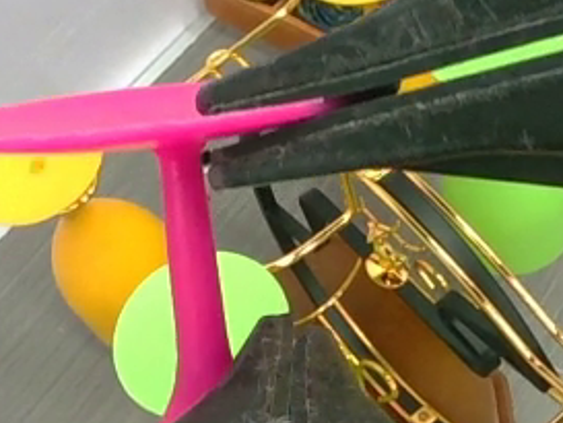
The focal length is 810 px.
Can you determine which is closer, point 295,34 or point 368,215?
point 368,215

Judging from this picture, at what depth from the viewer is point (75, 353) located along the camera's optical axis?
24.89 inches

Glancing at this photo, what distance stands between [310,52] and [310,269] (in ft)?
1.63

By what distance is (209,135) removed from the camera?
0.11m

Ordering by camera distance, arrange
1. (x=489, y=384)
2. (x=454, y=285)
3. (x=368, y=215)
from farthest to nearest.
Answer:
(x=489, y=384)
(x=368, y=215)
(x=454, y=285)

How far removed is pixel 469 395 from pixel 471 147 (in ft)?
1.58

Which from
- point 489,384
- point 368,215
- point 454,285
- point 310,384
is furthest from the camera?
point 489,384

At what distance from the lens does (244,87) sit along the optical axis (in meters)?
0.11

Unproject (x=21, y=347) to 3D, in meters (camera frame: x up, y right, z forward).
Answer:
(-0.109, -0.206, 0.642)

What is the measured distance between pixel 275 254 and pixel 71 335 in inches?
6.85

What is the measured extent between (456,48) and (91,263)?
397 millimetres

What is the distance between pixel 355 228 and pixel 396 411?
7.82 inches

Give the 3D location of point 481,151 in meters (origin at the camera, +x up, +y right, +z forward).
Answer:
(0.008, 0.025, 0.102)

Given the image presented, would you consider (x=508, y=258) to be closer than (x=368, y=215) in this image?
No

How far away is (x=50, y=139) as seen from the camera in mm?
108

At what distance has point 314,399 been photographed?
10.1 cm

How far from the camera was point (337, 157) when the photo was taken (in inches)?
4.29

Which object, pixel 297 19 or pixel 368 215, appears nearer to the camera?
pixel 368 215

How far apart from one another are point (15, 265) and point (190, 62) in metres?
0.25

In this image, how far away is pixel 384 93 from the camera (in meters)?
0.11

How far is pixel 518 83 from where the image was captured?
97 millimetres

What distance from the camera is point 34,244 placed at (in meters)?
0.69

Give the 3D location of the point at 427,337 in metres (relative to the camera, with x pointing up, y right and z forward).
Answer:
(-0.090, 0.105, 0.574)
